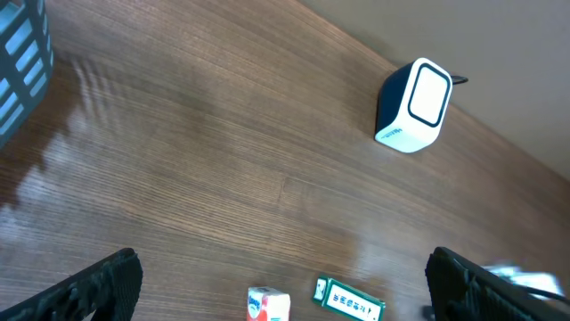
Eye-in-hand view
For a straight-on approach to the green box near 347,301, what lateral and vertical repositioning does the gripper need first in millimeters? 74 millimeters right; 227 millimeters down
Quick check: fingertips to the green box near 347,301, along the approach axis, how far in millimeters? 163 millimeters
